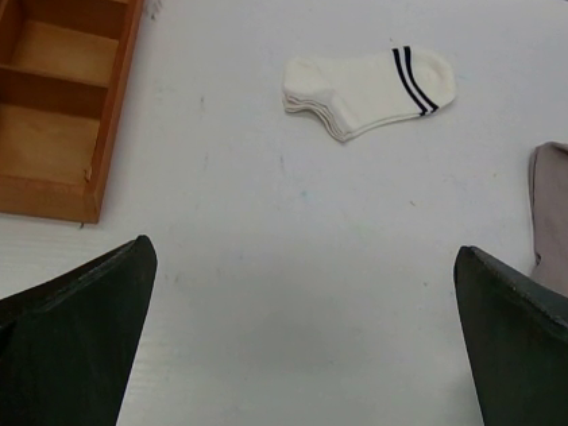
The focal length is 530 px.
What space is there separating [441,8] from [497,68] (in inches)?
3.75

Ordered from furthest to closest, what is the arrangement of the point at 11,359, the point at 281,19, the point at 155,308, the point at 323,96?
1. the point at 281,19
2. the point at 323,96
3. the point at 155,308
4. the point at 11,359

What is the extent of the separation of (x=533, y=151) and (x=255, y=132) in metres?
0.30

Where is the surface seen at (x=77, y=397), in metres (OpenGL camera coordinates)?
(-0.041, -0.037, -0.109)

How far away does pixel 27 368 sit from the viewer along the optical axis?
0.302ft

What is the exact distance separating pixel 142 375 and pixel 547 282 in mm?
364

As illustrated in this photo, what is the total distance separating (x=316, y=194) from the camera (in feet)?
1.49

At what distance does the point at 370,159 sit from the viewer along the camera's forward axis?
484 millimetres

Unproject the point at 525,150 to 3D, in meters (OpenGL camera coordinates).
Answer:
(0.258, 0.067, -0.543)

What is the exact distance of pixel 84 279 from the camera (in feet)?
0.37

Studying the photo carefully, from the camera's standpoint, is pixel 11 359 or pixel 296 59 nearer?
pixel 11 359

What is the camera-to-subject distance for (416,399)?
1.335 ft

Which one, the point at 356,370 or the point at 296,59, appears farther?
the point at 296,59

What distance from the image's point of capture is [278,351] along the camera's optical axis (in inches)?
15.55

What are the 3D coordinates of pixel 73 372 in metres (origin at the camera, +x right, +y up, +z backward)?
(-0.041, -0.031, -0.108)

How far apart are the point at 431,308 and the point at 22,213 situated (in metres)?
0.32

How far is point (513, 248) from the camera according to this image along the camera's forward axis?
48.8cm

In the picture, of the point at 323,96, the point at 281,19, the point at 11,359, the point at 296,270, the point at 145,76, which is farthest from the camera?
the point at 281,19

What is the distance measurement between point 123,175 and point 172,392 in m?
0.17

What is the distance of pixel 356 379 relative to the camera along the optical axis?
0.40 metres

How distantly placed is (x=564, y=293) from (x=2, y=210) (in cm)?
47.9

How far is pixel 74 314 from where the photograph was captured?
0.352 ft

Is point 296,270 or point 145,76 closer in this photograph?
point 296,270
